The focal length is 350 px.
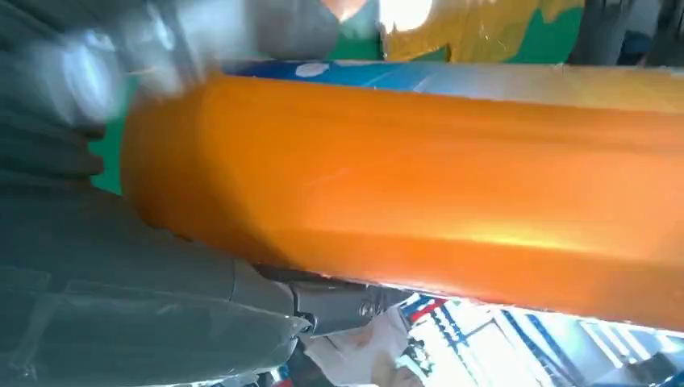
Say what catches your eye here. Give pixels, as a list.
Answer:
- bottle (444, 202)

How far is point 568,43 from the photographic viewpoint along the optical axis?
2.238ft
